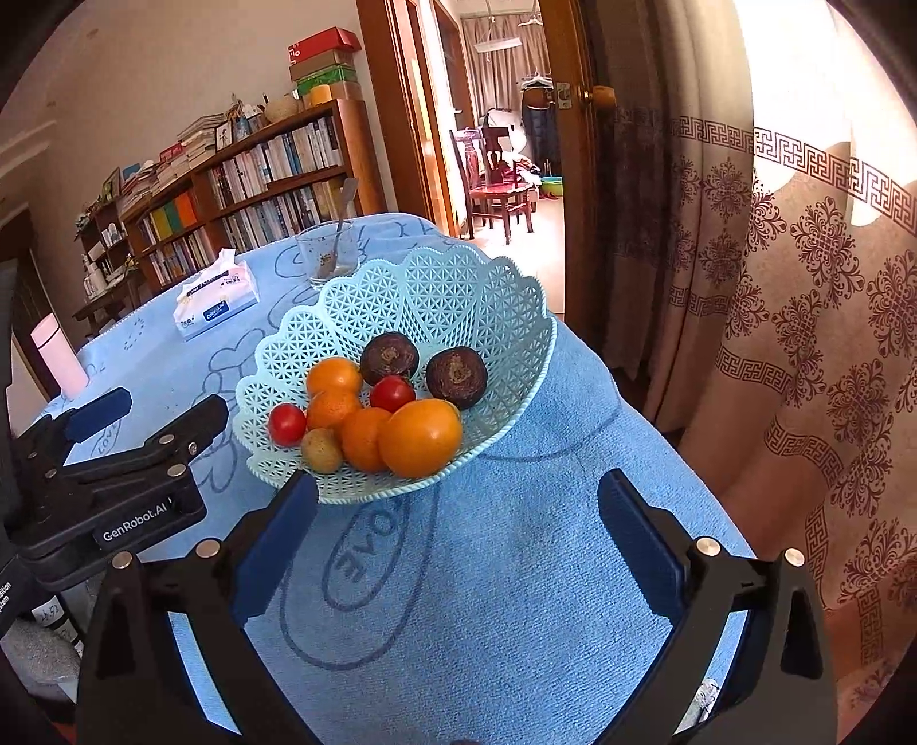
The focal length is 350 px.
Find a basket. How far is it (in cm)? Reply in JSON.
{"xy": [450, 298], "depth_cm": 27.6}
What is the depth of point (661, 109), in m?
0.58
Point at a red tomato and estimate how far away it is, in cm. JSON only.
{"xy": [287, 420], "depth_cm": 19.8}
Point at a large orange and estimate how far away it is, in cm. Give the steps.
Pixel: (422, 435)
Edge pixels: (379, 449), (461, 428)
Apparent size = sqrt((461 - 379)**2 + (449 - 428)**2) = 85 px
Physical size ~ 4.2 cm
Distance = focal length * physical size / apparent size = 350 * 4.2 / 85 = 17.3 cm
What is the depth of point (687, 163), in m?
0.50
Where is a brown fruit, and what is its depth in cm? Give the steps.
Pixel: (457, 373)
Edge pixels: (430, 361), (485, 388)
Apparent size = sqrt((485 - 430)**2 + (388 - 361)**2) = 61 px
Physical size ~ 3.9 cm
Distance = focal length * physical size / apparent size = 350 * 3.9 / 61 = 22.4 cm
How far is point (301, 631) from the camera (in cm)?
13.1
